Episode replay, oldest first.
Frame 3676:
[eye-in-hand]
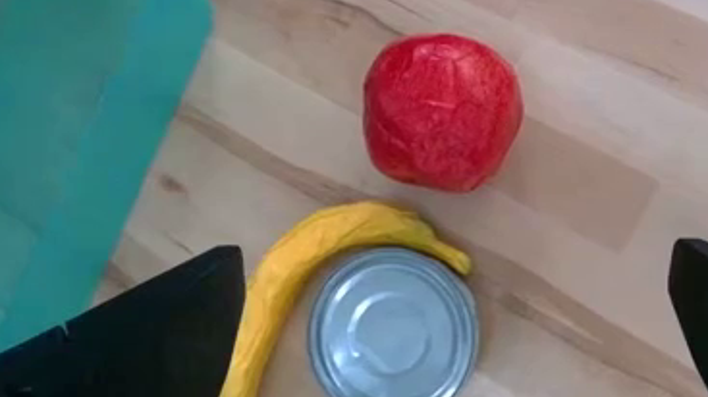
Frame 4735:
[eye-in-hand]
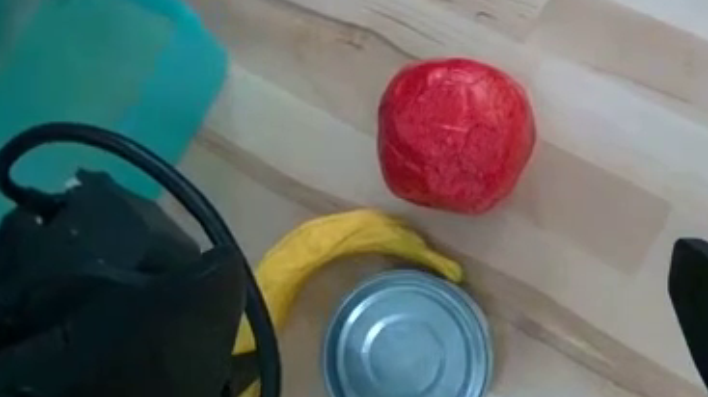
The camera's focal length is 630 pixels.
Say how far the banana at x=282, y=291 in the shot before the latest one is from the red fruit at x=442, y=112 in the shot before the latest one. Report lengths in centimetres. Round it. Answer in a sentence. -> The red fruit at x=442, y=112 in the shot before the latest one lies at a distance from the banana at x=282, y=291 in the shot before the latest one of about 13 centimetres.
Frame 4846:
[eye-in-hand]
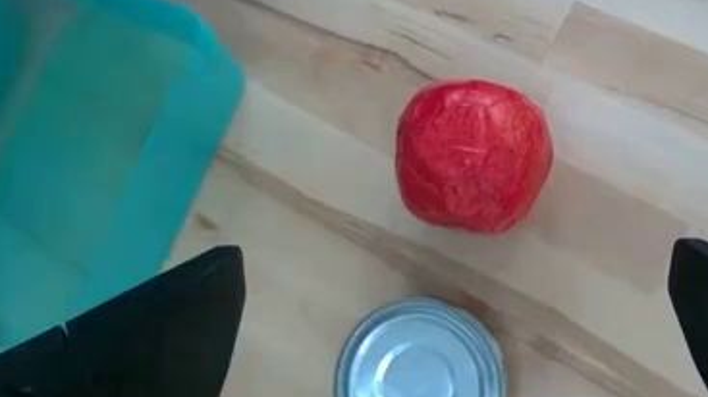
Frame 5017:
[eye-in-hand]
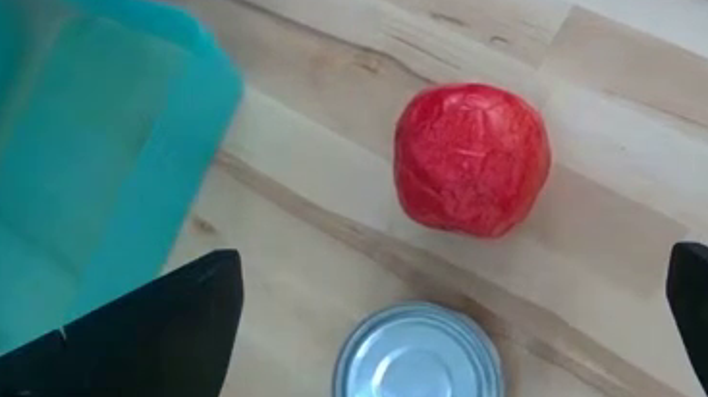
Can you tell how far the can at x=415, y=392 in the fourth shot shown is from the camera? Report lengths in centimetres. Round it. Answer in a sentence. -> Relative to the camera, the can at x=415, y=392 in the fourth shot shown sits at a depth of 31 centimetres.
